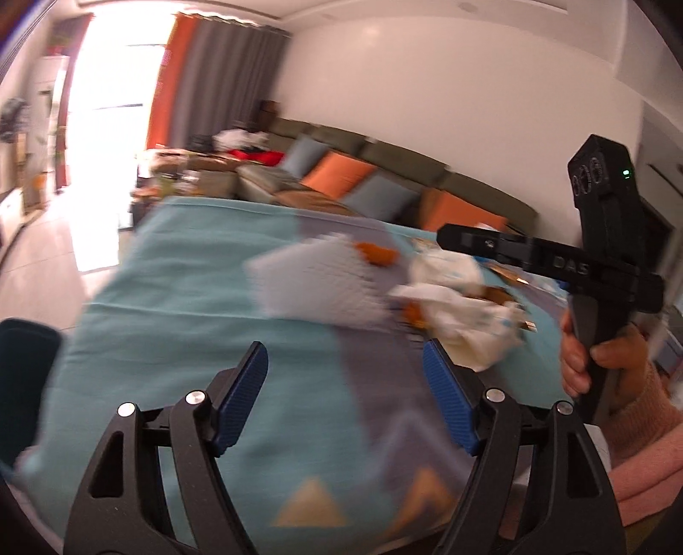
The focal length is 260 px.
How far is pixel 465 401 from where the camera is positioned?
72mm

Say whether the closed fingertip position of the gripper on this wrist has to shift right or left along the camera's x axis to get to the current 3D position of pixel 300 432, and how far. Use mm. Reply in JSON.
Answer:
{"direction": "left", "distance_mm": 25}

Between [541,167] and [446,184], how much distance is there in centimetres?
77.4

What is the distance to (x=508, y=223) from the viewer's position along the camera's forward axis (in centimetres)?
146.3

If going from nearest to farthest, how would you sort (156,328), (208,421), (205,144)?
(208,421)
(156,328)
(205,144)

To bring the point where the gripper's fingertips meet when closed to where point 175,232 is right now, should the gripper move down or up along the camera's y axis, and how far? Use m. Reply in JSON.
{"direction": "up", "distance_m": 0.086}

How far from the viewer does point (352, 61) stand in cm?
214.2

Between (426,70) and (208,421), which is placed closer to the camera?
(208,421)

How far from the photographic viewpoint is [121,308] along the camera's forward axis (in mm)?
151

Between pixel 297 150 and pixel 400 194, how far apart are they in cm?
112.9

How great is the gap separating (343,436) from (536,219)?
195.9 centimetres

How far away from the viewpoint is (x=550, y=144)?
1272mm

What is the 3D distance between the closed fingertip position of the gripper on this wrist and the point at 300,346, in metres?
0.067

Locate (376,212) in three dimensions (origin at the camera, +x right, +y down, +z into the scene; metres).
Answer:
(0.209, -0.410, 1.696)

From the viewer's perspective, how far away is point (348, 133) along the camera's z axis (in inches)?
84.67

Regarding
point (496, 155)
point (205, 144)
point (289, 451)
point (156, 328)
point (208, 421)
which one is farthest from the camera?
point (205, 144)

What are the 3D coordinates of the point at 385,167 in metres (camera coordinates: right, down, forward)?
(0.319, -0.831, 1.909)

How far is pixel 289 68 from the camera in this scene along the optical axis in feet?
9.051

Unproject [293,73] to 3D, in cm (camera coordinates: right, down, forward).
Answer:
(-70.2, -273.1, 273.8)

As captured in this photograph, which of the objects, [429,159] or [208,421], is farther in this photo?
[429,159]

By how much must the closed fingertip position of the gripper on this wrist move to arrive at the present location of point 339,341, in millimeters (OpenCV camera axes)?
(-4, 18, 71)

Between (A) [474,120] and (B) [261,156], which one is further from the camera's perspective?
(B) [261,156]

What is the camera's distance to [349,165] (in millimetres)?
1901

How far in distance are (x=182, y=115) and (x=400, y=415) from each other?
3730 mm

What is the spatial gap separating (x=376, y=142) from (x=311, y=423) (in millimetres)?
2242

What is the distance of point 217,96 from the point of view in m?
2.572

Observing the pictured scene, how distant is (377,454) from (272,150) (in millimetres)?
2939
